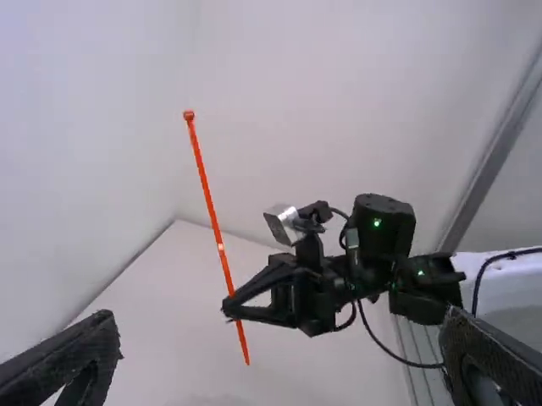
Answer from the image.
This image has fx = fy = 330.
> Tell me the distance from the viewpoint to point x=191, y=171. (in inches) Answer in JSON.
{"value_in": 38.8}
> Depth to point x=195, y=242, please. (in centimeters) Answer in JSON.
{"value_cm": 96.1}
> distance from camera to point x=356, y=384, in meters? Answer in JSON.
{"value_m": 0.651}
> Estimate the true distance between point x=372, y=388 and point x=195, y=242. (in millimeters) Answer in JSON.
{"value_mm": 588}
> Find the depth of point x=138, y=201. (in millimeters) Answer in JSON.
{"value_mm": 790}
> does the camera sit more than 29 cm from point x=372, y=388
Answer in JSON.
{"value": true}
